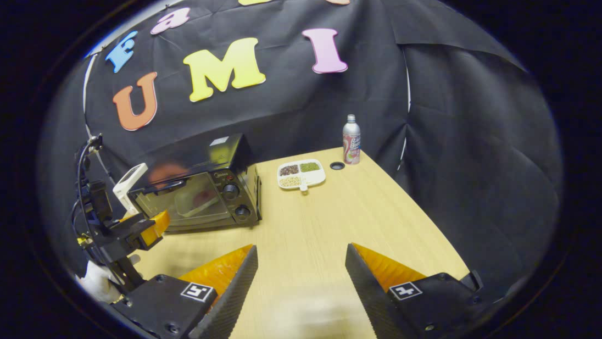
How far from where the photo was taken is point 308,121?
778mm

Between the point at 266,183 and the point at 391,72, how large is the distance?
2.850ft

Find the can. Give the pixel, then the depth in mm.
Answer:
[351, 139], 592 mm

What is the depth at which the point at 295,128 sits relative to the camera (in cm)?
78.3

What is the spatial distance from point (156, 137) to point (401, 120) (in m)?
1.30

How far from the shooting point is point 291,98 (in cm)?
71.4

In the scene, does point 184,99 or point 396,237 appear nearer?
point 396,237

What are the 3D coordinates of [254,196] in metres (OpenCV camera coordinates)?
(-0.117, 0.078, 0.429)

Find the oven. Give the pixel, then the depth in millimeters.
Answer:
(195, 190), 342 millimeters

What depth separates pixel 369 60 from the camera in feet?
2.17

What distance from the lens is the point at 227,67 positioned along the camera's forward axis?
60.3 cm

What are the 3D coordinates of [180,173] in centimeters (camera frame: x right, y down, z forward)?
(-27.9, 0.5, 33.9)

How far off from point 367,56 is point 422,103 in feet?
1.24

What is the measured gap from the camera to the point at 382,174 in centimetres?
55.6

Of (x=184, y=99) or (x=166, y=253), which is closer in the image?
(x=166, y=253)

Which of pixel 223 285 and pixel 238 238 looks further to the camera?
pixel 238 238

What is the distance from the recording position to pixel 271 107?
721 millimetres

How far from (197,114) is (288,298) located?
2.711 ft

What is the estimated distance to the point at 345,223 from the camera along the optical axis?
39.5 cm
